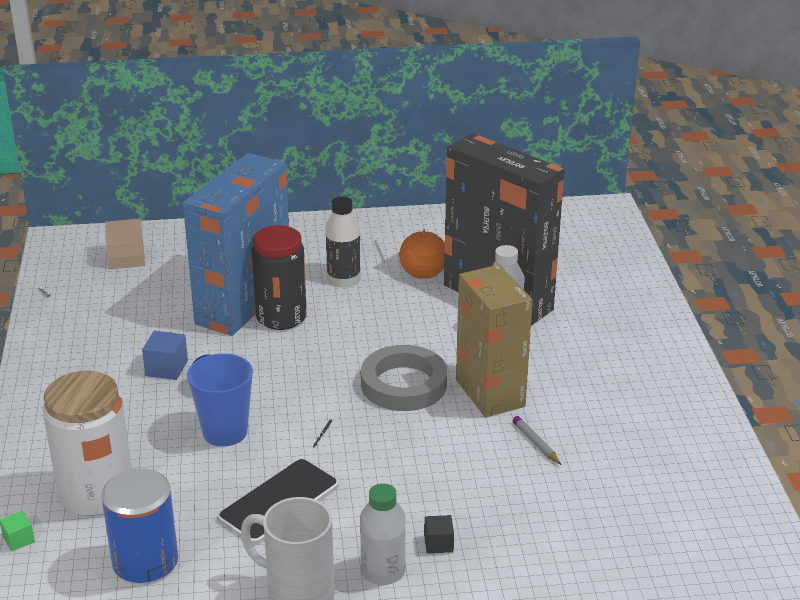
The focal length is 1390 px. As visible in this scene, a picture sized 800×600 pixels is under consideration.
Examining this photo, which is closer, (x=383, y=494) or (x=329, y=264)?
(x=383, y=494)

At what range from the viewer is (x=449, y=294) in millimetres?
2029

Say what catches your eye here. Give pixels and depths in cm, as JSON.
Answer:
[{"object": "marker", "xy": [535, 439], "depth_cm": 173.9}, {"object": "phone", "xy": [275, 490], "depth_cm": 166.1}]

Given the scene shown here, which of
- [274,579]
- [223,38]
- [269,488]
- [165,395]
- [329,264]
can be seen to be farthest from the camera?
[223,38]

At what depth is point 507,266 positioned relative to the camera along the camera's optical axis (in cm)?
186.6

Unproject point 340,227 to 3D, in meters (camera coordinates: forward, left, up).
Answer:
(1.992, 0.085, 0.104)

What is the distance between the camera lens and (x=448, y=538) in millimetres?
1573

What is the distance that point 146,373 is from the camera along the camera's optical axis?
6.102 ft

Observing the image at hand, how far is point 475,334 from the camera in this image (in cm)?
175.7

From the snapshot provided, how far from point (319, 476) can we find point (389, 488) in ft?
0.641

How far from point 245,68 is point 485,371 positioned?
69.3 centimetres

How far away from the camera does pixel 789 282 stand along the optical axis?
10.494ft

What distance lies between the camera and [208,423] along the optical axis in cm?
172.0

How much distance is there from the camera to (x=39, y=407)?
71.11 inches

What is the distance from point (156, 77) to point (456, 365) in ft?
2.266

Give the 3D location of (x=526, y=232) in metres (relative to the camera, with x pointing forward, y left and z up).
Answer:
(1.888, -0.171, 0.091)

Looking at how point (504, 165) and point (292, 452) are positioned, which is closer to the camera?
point (292, 452)

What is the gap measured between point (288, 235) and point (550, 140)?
1.897ft
